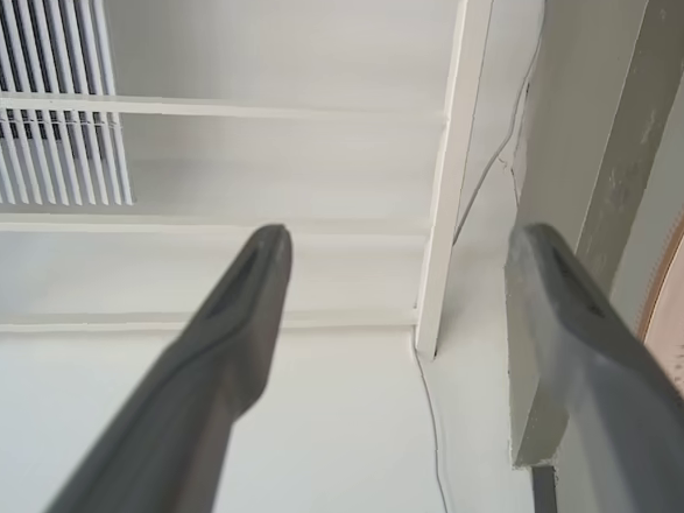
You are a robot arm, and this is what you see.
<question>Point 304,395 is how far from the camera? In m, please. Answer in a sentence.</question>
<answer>The camera sees point 304,395 at a depth of 1.059 m.</answer>
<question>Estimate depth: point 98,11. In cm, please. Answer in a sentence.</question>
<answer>Measured from the camera, point 98,11 is 75.6 cm away.</answer>
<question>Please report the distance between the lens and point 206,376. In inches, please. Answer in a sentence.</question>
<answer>Relative to the camera, point 206,376 sits at a depth of 3.3 in.</answer>
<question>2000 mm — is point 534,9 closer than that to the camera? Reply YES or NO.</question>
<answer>YES</answer>
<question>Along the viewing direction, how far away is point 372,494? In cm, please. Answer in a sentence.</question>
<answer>From where the picture was taken, point 372,494 is about 104.1 cm away.</answer>
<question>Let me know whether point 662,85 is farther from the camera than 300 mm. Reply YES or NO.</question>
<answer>YES</answer>
